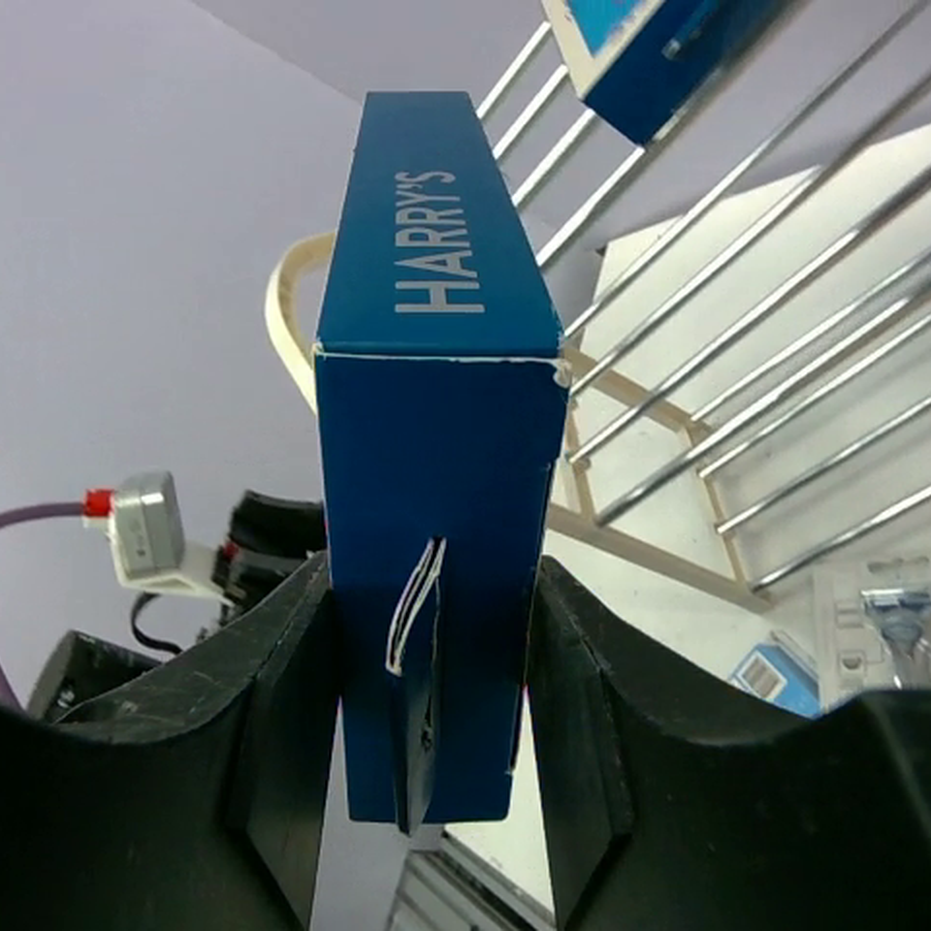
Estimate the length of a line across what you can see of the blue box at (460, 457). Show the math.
Real size ≈ 3.2 cm
Edge pixels: (322, 457), (555, 457)
Size in the image = 555 − 322 = 233 px
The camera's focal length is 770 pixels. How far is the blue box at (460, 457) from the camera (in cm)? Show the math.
Depth = focal length × real size ÷ size in the image = 770 × 3.2 ÷ 233 = 10.6 cm
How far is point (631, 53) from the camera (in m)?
0.267
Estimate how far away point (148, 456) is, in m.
0.692
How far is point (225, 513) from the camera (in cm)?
72.6
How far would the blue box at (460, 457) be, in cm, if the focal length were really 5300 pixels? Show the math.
Depth = focal length × real size ÷ size in the image = 5300 × 3.2 ÷ 233 = 72.8 cm
